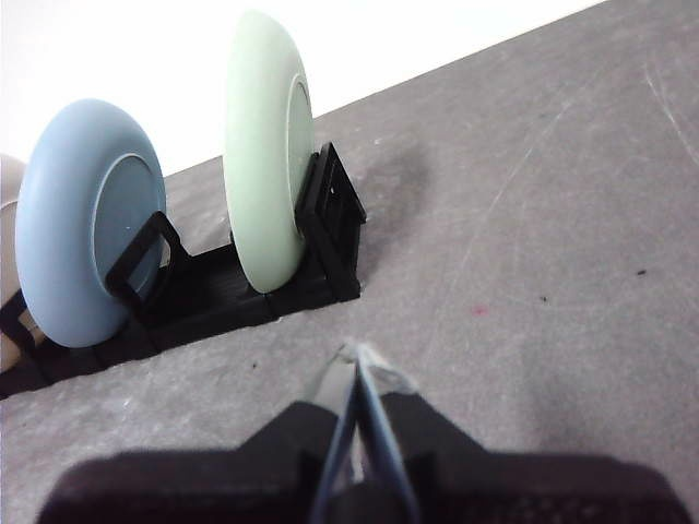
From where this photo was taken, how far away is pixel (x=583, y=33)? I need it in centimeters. Approx. 58.5 centimeters.
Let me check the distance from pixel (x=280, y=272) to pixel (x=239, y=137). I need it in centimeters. Approx. 9.9 centimeters.
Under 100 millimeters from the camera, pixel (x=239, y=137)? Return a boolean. False
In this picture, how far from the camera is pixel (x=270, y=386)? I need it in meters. Approx. 0.321 meters.
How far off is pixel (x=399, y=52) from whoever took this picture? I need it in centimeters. Approx. 71.3 centimeters.
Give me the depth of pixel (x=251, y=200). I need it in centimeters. Approx. 28.4 centimeters.
